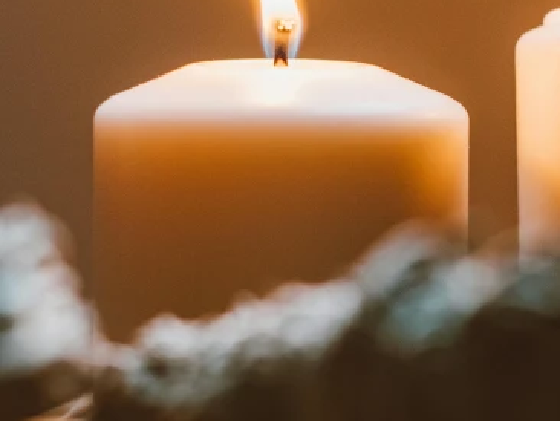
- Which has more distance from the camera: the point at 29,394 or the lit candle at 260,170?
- The lit candle at 260,170
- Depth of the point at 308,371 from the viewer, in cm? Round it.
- About 31 centimeters
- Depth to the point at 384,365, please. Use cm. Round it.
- About 31 centimeters
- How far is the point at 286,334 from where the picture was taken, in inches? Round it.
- About 13 inches
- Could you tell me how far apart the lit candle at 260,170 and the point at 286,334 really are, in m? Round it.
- About 0.09 meters
